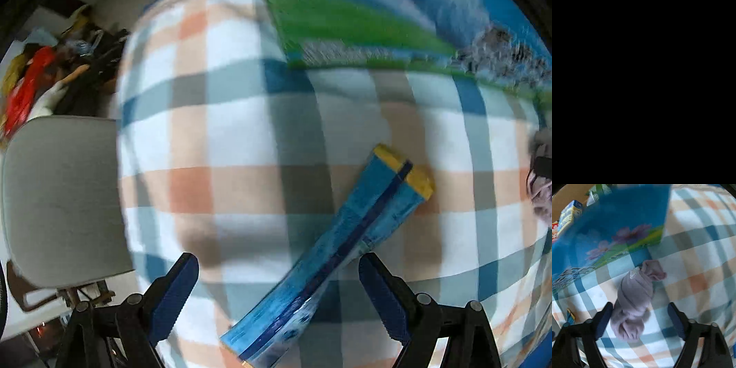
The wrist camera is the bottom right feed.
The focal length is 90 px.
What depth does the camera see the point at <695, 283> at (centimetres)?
11.3 cm
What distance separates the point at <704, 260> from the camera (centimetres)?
10.8 cm
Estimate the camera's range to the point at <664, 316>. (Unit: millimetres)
121 mm
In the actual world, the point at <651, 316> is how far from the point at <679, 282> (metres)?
0.065 m
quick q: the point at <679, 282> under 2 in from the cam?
No
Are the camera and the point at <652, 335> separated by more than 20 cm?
No
